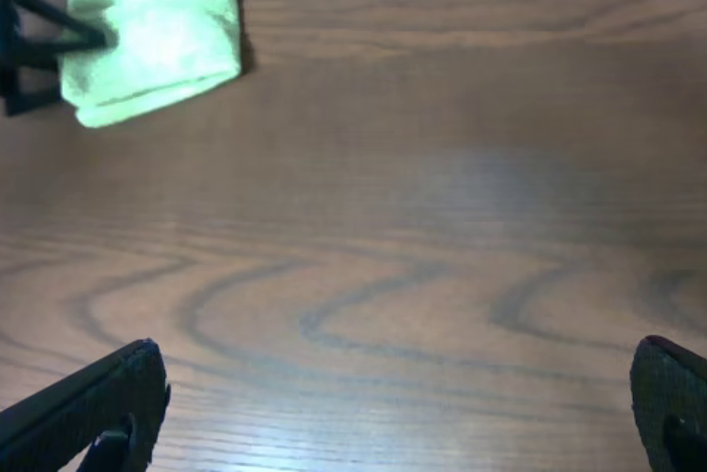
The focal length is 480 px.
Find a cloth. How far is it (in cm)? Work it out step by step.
Location: (167, 18)
Edges: (61, 57), (238, 35)
Span in pixels = sqrt((238 - 61)^2 + (57 - 35)^2) = 178 px
Actual span: about 15.7 cm
Depth = focal length * actual span / span in pixels = 480 * 15.7 / 178 = 42.3 cm
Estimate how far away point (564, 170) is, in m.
0.346
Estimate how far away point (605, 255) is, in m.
0.322
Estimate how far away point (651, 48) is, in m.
0.366
